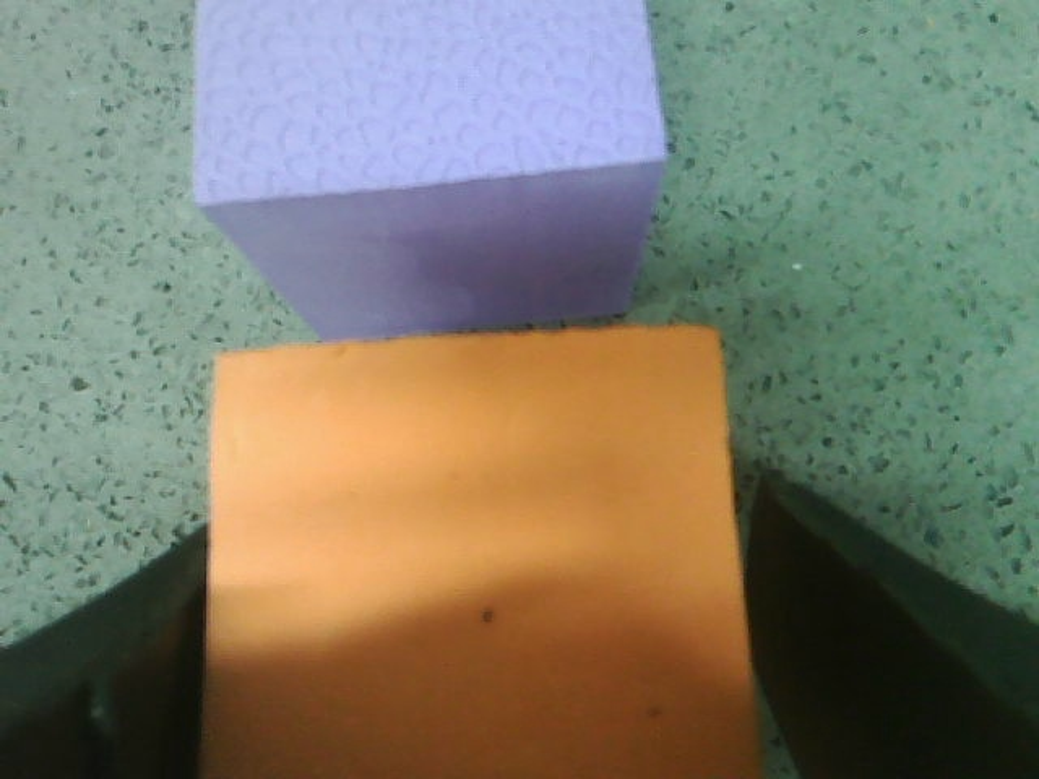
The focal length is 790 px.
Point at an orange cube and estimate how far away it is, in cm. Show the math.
Pixel: (474, 552)
Opposite edges: (210, 552), (737, 552)
Size in pixels = 737 − 210 = 527 px
Physical size ≈ 5.6 cm
Distance = focal length × physical size / size in pixels = 790 × 5.6 / 527 = 8.4 cm
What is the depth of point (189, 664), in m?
0.08
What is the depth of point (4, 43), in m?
0.18
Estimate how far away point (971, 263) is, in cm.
15.7
